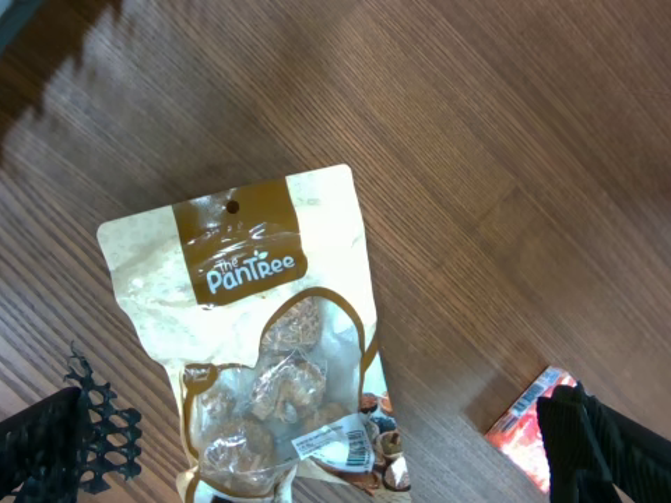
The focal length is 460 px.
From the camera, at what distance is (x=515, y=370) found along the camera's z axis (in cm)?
34.1

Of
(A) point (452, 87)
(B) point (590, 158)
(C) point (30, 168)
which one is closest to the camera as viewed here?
(C) point (30, 168)

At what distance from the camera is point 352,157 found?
298mm

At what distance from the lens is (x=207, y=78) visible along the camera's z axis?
0.27 m

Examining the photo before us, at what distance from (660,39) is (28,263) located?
1.513 ft

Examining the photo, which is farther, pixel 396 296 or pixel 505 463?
pixel 505 463

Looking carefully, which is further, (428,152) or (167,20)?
(428,152)

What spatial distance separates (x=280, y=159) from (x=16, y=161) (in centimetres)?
15.3

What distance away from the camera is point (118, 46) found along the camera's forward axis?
0.26 m

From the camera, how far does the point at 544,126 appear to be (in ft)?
1.08

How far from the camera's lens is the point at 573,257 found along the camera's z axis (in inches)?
13.55

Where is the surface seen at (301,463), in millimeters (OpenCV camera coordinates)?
(-22, 135, 288)

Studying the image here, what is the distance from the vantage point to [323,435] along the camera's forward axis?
0.27m

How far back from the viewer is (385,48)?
29.6 cm

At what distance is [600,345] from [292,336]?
246mm

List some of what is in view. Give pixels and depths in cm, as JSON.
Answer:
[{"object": "cream-and-brown snack bag", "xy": [242, 322], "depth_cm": 26.7}]

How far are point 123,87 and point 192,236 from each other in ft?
0.32

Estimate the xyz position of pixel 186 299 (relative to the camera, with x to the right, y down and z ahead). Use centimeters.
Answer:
(-8.6, 2.8, 25.7)
